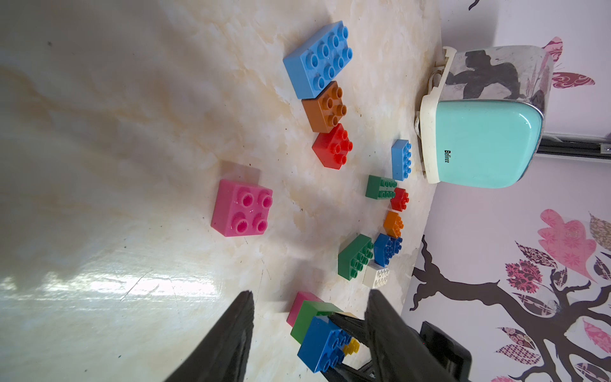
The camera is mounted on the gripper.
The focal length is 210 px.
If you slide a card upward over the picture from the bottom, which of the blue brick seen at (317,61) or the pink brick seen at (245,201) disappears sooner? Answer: the pink brick
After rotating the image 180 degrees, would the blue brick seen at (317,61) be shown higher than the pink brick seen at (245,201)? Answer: no
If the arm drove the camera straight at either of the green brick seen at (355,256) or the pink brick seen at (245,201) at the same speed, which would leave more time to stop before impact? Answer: the green brick
